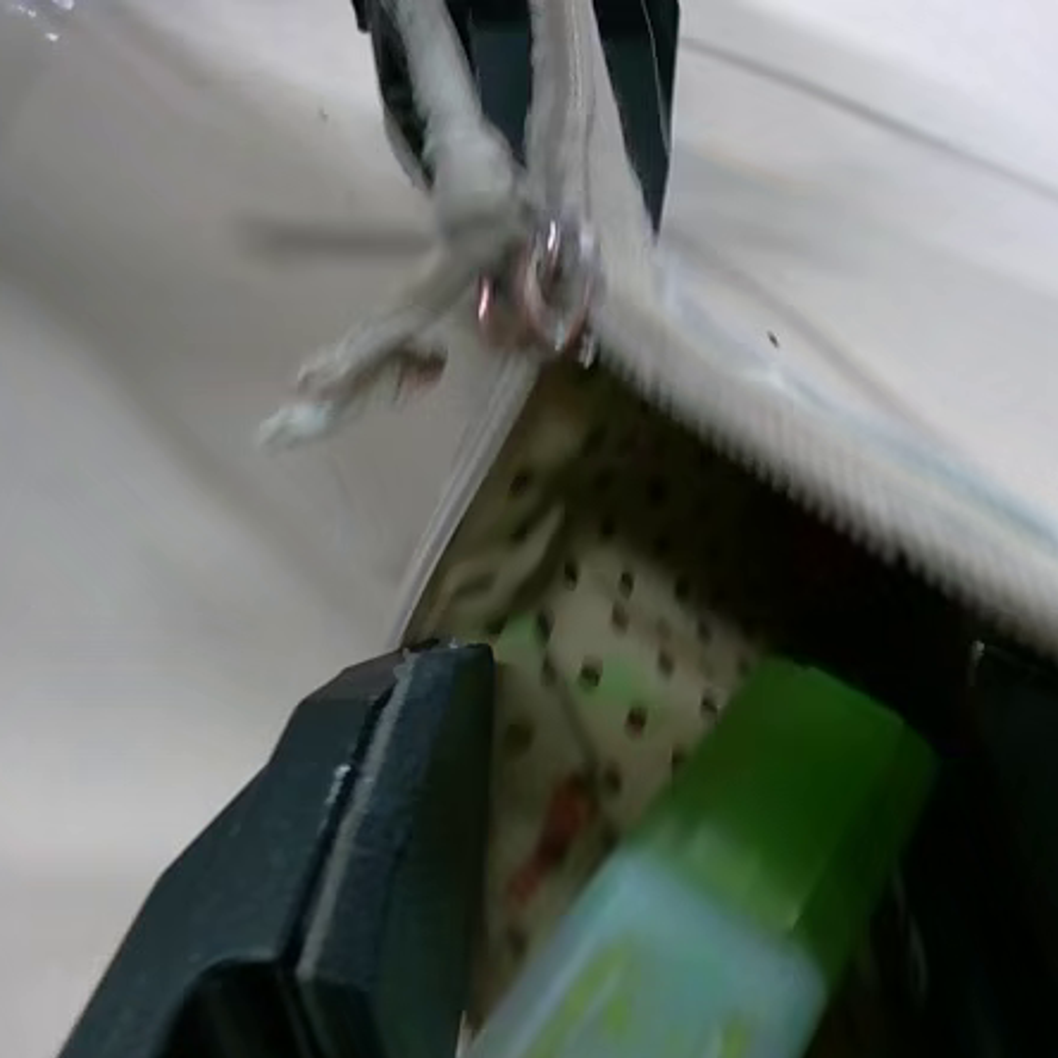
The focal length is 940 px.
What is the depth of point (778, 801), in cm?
9.2
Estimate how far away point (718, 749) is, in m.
0.098
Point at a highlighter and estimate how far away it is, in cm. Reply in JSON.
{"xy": [713, 940], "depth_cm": 8.5}
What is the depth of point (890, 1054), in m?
0.096
